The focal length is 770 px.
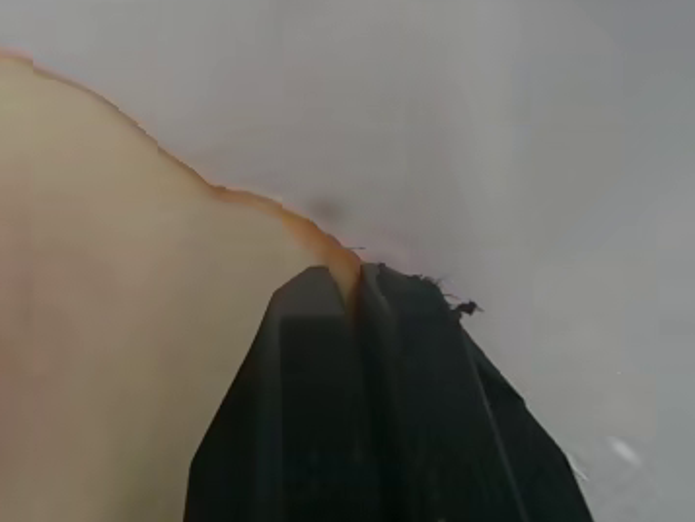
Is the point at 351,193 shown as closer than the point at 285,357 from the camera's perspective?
No

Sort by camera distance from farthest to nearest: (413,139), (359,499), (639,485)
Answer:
1. (413,139)
2. (639,485)
3. (359,499)

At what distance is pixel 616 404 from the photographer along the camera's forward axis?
0.11m

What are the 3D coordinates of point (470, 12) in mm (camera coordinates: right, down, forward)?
(25, -50, 154)

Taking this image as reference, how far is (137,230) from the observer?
0.378 ft

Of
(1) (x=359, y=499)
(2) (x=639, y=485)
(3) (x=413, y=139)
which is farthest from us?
(3) (x=413, y=139)

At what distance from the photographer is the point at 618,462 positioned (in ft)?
0.36

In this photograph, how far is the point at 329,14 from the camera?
0.510ft

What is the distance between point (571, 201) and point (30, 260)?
0.289 feet

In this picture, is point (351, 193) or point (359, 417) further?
point (351, 193)

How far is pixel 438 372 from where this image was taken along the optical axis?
0.07 metres

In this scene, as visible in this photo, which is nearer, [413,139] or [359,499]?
[359,499]

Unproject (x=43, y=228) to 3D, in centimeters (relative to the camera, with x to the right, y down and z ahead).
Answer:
(-4.6, -0.5, 11.4)

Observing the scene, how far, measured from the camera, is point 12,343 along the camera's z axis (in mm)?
104

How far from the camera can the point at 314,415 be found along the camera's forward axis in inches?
2.65

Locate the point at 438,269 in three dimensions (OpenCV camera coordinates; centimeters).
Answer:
(1.4, 0.1, 12.4)

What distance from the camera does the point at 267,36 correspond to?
15.2 centimetres

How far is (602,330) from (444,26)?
0.07m

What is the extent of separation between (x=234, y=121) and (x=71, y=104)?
0.03 meters

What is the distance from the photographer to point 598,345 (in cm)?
11.8
